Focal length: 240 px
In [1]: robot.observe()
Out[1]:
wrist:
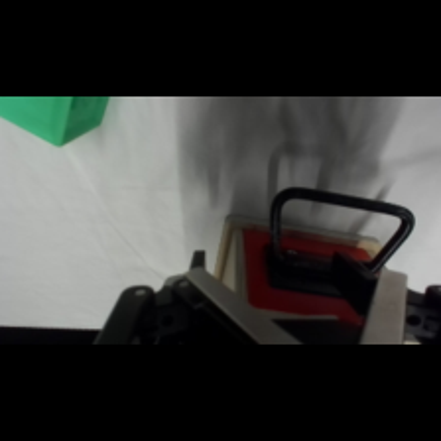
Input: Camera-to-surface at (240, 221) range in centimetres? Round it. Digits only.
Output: 22
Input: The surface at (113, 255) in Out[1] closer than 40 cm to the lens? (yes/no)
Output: yes
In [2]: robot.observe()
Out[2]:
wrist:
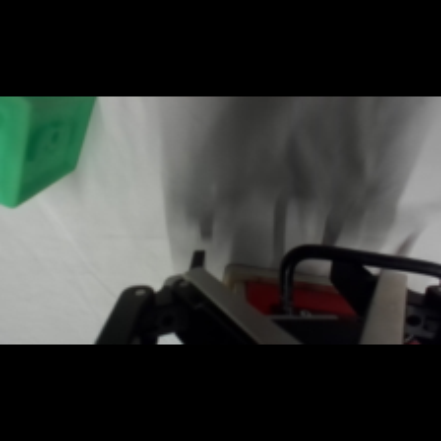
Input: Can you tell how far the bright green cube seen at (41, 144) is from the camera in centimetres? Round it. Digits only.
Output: 11
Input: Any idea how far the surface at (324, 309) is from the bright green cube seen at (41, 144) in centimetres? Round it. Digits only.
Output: 20
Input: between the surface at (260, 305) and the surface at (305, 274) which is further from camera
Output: surface at (305, 274)
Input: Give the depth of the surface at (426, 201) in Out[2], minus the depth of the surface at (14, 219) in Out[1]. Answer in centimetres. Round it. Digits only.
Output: -8
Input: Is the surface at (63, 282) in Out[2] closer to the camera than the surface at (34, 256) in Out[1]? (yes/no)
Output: yes
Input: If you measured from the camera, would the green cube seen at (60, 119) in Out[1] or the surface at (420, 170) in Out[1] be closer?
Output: green cube seen at (60, 119) in Out[1]
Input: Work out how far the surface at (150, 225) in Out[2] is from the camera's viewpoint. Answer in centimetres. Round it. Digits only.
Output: 17
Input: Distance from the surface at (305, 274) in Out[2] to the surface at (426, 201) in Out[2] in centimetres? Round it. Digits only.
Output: 9
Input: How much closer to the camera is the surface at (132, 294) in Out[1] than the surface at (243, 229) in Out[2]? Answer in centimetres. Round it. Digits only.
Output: 7
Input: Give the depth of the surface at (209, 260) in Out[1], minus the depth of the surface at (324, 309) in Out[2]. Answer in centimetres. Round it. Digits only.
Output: 8
